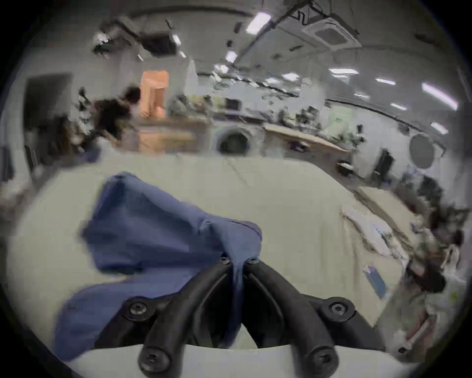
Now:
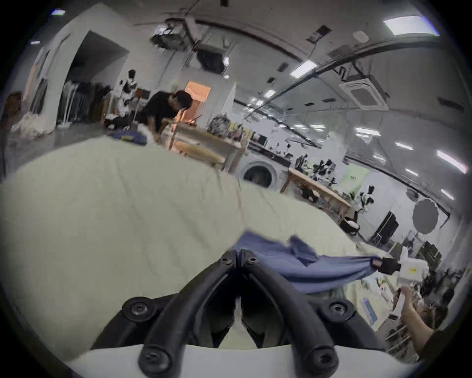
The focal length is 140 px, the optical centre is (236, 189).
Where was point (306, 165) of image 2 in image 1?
[288, 116]
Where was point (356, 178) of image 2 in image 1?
[342, 119]
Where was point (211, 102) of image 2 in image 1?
[174, 84]
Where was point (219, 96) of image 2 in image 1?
[180, 76]
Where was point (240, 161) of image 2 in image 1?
[210, 134]
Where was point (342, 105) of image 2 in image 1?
[310, 50]
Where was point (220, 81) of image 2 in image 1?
[176, 61]
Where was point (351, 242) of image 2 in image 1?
[351, 193]
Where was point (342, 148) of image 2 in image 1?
[321, 92]
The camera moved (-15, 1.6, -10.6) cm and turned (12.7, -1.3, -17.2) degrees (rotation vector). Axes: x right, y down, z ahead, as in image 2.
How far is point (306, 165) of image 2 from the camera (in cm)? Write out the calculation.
Match in image 1: (288, 116)
Lens distortion: too large to triangulate
Estimated depth ~ 648.4 cm
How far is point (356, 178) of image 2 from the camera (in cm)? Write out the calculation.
Match in image 1: (342, 119)
Lens distortion: too large to triangulate
Estimated depth ~ 385.5 cm
